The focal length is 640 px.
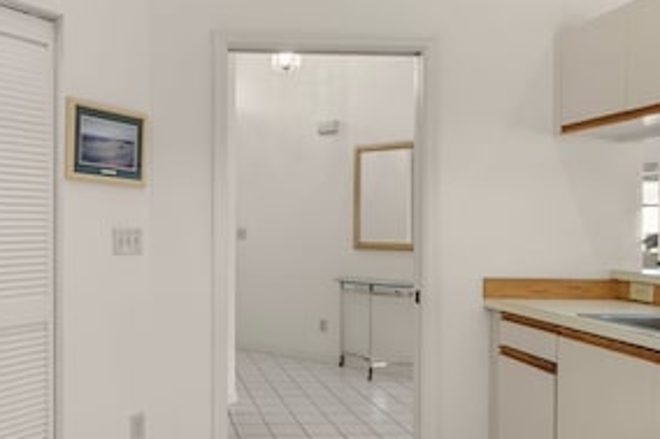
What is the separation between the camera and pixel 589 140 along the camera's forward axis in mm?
3272

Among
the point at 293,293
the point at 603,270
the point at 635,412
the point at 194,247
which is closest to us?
the point at 635,412

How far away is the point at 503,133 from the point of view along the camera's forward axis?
10.5 ft

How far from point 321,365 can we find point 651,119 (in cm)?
363

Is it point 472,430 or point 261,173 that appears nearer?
point 472,430

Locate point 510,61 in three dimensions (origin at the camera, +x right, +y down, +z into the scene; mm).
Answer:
(792, -737, 3203)

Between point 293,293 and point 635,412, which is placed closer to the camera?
point 635,412

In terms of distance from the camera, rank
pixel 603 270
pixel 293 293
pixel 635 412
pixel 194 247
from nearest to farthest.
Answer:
1. pixel 635 412
2. pixel 194 247
3. pixel 603 270
4. pixel 293 293

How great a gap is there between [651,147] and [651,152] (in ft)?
0.08

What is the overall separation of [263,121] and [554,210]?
362 centimetres

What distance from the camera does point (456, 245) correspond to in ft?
10.3

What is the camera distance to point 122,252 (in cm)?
261

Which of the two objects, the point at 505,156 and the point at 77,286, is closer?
the point at 77,286

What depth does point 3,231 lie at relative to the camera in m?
2.12

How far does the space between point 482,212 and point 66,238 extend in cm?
189

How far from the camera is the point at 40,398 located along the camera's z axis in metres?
2.28

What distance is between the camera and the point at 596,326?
8.10 feet

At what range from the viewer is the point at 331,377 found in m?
5.35

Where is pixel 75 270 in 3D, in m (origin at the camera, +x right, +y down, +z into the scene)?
(-1.02, 0.21, 2.39)

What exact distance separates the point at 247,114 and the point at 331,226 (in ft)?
4.75

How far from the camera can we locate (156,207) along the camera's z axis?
277 cm

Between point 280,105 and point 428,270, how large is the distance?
140 inches

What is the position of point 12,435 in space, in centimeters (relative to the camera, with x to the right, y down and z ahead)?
(-117, 80, 216)
